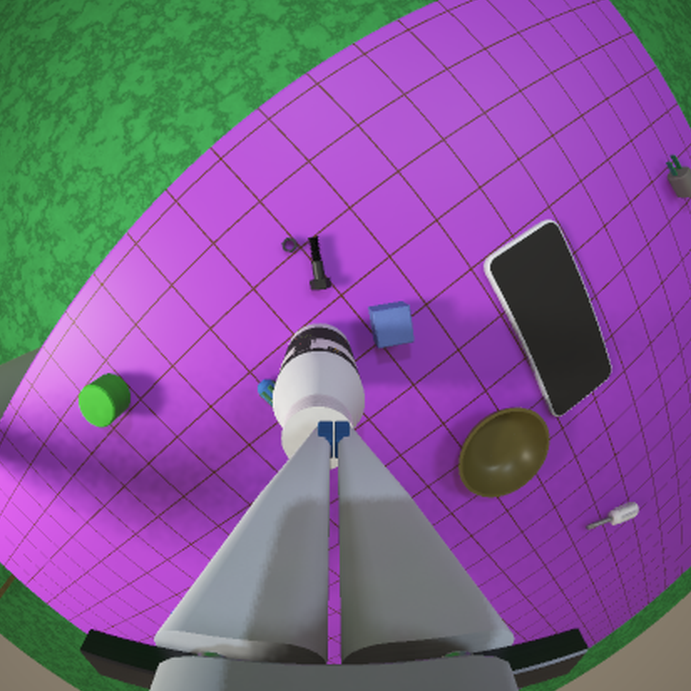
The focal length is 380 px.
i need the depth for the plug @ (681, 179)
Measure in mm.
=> Maybe 228 mm.
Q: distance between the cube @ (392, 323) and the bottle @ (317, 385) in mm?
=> My estimate is 97 mm.
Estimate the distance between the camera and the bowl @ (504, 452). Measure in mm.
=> It's roughly 300 mm from the lens.
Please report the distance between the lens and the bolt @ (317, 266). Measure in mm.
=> Looks like 247 mm.
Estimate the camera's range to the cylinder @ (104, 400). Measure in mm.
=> 238 mm.
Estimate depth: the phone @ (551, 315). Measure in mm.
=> It's 267 mm away.
